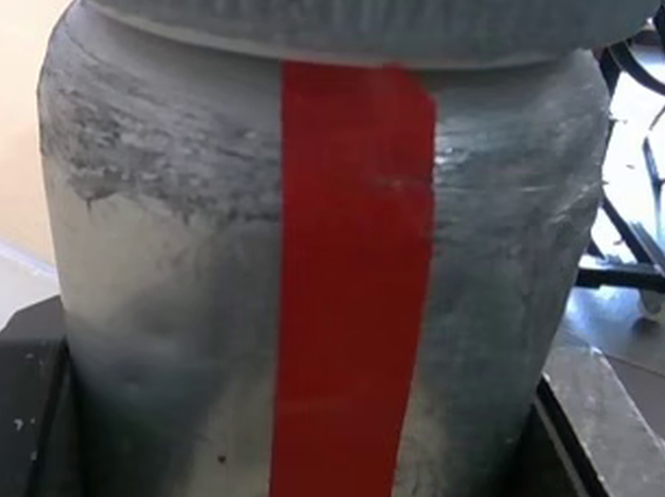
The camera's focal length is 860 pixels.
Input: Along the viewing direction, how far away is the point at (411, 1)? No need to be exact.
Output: Somewhere near 5 cm.
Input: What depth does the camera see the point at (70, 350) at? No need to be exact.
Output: About 7 cm from the camera.
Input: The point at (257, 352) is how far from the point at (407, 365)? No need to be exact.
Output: Roughly 1 cm in a straight line.
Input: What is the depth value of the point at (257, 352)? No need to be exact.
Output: It's roughly 6 cm from the lens.
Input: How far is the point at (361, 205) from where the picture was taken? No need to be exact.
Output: I'd say 6 cm.
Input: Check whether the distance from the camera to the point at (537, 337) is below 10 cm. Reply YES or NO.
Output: YES.
